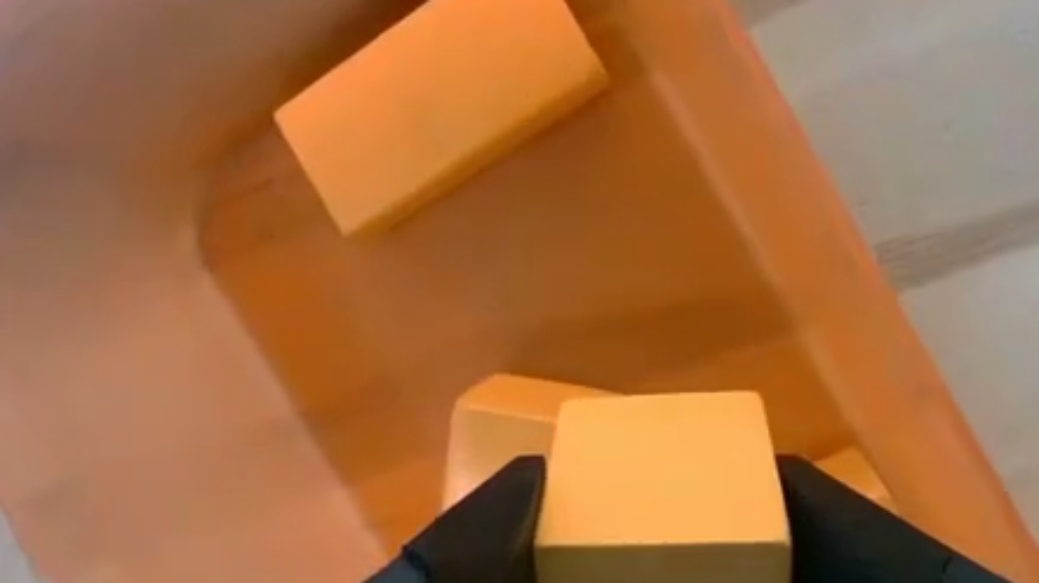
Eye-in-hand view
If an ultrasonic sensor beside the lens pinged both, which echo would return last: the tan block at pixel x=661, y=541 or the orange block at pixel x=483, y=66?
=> the orange block
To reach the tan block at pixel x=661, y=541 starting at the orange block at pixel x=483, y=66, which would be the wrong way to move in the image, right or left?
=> left
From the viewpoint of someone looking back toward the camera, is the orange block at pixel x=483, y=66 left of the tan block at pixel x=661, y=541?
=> no
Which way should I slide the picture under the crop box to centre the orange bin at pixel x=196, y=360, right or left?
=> right
